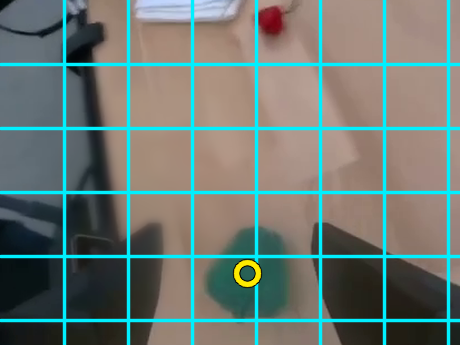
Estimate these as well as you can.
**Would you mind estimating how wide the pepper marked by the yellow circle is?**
About 5.0 centimetres, judging by the image.

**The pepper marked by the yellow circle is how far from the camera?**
The pepper marked by the yellow circle sits about 20.7 centimetres away.

